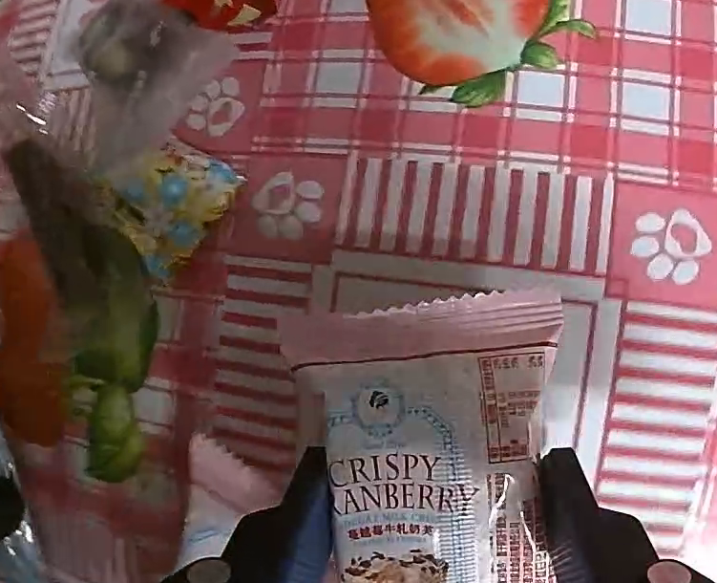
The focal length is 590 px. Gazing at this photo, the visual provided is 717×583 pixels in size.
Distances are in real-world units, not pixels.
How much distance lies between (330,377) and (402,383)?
0.014 metres

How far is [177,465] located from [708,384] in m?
0.134

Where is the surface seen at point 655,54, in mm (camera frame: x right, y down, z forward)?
(67, -56, 117)

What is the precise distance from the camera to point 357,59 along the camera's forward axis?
0.138m

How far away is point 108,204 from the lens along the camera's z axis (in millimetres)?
159

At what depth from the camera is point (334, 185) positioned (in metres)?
0.139

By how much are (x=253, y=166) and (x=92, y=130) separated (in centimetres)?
6.1

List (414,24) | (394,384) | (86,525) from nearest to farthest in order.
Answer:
(394,384) → (414,24) → (86,525)

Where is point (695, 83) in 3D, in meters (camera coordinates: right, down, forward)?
(0.076, -0.049, 0.114)

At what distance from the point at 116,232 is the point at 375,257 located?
0.077 metres

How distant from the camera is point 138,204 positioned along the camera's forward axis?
156mm

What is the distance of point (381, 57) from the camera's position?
137mm

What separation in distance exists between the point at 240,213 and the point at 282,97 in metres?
0.031

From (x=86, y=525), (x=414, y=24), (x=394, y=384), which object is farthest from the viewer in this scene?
(x=86, y=525)

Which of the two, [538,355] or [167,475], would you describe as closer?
[538,355]

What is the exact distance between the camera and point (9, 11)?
0.184 m

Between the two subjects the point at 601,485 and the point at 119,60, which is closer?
the point at 601,485

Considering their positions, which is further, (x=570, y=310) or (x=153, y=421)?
(x=153, y=421)

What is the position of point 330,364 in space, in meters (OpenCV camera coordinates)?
(-0.005, 0.014, 0.114)

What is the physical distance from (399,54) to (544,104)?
0.037 metres

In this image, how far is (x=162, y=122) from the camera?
15.5 cm

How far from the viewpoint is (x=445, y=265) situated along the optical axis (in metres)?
0.130

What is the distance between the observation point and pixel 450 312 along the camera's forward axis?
116 millimetres
